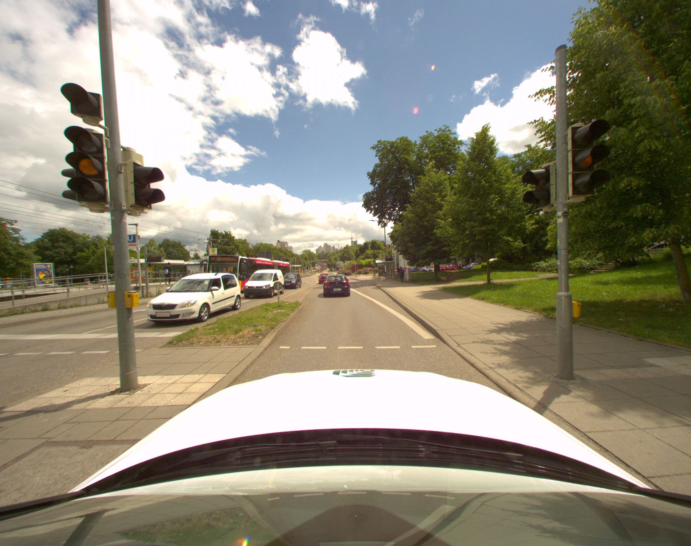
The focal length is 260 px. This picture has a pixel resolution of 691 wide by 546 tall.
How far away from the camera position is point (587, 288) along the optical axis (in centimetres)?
918

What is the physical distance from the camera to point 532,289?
10735 mm

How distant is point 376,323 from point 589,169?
5752 mm

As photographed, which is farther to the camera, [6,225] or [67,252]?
[67,252]

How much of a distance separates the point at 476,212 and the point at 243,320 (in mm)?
12472

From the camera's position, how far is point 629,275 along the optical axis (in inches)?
425

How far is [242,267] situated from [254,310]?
35.4 ft

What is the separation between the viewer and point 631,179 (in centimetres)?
484

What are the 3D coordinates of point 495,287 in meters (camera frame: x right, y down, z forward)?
(7.31, 0.80, 12.98)

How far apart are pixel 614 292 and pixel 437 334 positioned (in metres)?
6.39

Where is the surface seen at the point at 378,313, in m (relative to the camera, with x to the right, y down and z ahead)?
(1.03, 1.51, 9.34)

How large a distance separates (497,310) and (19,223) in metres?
42.8

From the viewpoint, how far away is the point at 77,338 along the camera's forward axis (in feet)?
21.6

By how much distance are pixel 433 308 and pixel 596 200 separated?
5.12 meters

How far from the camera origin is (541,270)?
2473 centimetres

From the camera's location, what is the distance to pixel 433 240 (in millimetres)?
23004

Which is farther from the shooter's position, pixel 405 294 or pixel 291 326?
pixel 405 294

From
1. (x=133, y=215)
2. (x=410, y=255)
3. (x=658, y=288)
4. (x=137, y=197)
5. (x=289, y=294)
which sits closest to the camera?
(x=137, y=197)

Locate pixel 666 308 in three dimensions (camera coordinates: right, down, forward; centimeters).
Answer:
(720, 83, 589)

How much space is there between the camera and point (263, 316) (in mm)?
8043

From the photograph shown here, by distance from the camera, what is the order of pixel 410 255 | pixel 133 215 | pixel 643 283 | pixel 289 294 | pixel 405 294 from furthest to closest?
pixel 410 255 > pixel 289 294 > pixel 405 294 > pixel 643 283 > pixel 133 215

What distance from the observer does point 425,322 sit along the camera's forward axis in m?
7.09

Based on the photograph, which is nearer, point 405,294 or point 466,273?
point 405,294
